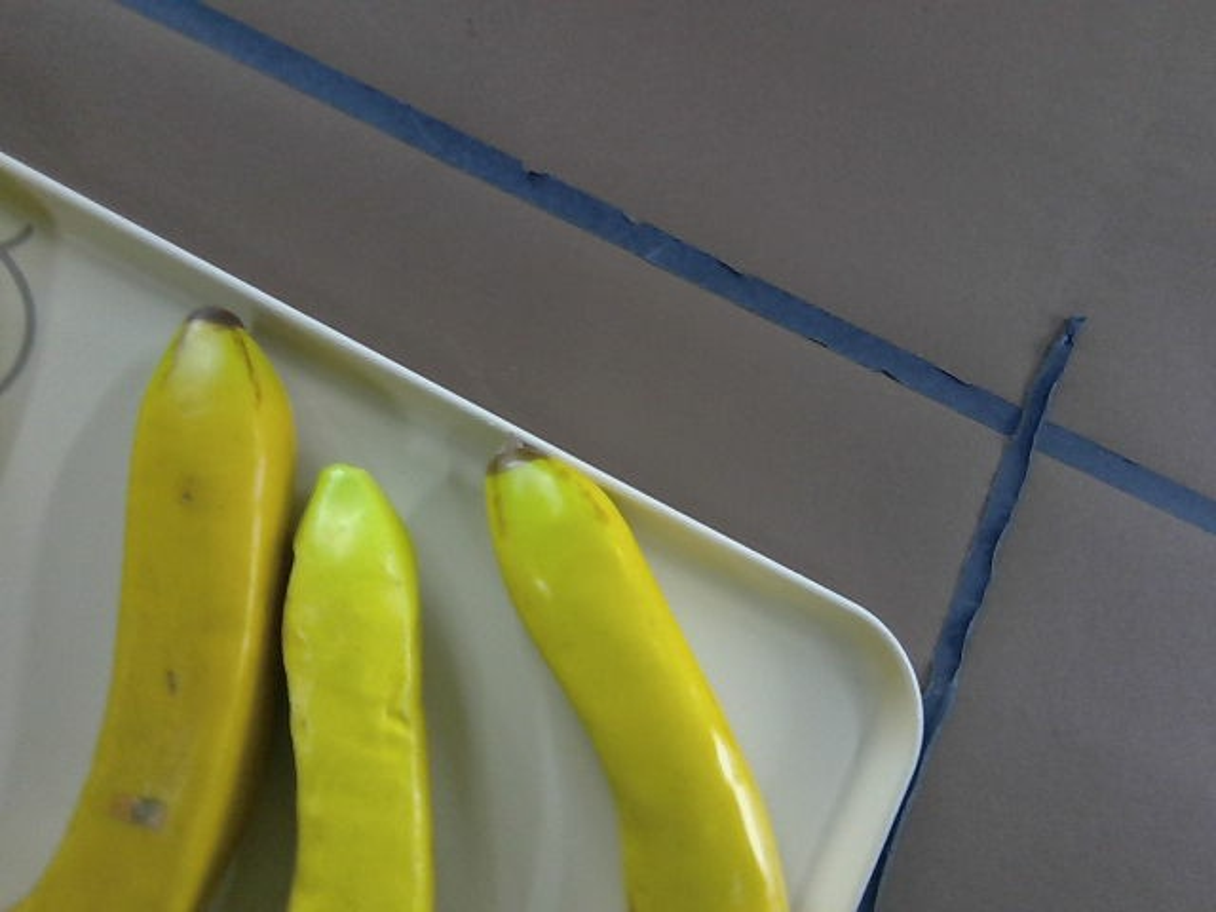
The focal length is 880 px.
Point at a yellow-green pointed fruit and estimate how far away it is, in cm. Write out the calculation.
Position in the image: (698, 846)
Endpoints: (574, 706), (695, 660)
Size in pixels = √((695 - 574)² + (706 - 660)²) = 129 px
True size ≈ 3.0 cm
Distance from the camera = focal length × true size / size in pixels = 880 × 3.0 / 129 = 20.5 cm
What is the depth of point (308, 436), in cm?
22.8
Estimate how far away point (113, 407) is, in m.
0.220
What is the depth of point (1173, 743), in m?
0.269
